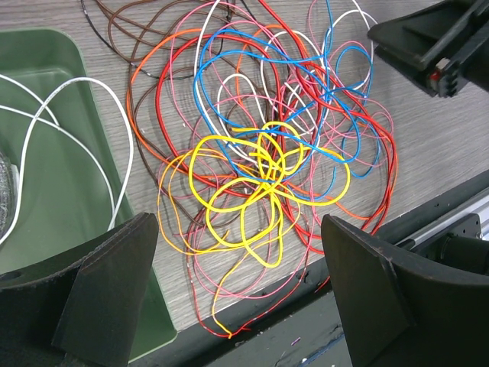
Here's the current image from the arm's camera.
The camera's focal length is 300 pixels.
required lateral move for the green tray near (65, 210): left
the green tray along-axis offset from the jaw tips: 4 cm
